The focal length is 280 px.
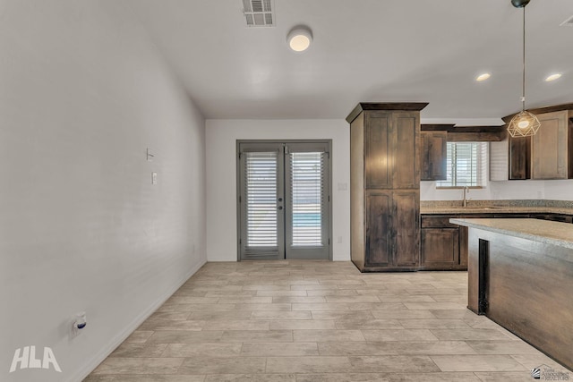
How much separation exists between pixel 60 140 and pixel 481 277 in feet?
11.9

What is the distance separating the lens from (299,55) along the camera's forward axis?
3.23 metres

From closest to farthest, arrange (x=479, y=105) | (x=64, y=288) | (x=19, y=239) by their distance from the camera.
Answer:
1. (x=19, y=239)
2. (x=64, y=288)
3. (x=479, y=105)

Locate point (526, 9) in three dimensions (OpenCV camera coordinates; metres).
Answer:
(2.28, -1.72, 2.63)

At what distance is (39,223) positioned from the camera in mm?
1524

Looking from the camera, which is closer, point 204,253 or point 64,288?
point 64,288

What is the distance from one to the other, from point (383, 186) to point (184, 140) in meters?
2.98

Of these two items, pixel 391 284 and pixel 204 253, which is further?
pixel 204 253

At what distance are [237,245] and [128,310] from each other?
2608 mm

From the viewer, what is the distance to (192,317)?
2746 mm

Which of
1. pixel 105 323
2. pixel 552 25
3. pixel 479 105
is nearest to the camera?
pixel 105 323

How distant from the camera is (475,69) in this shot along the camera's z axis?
3.55 meters

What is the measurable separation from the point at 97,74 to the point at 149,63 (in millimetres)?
919

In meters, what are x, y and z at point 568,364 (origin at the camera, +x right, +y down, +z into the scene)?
(1.93, 1.19, 1.91)

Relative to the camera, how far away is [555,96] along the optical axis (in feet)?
13.8

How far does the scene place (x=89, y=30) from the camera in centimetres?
196

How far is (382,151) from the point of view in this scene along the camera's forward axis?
4176mm

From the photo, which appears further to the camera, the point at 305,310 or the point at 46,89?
the point at 305,310

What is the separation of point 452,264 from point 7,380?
4906 millimetres

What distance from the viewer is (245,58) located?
3293mm

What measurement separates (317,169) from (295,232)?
1186 mm

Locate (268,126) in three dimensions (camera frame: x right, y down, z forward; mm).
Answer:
(-328, -1153, 4961)

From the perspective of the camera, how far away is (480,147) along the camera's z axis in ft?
16.6
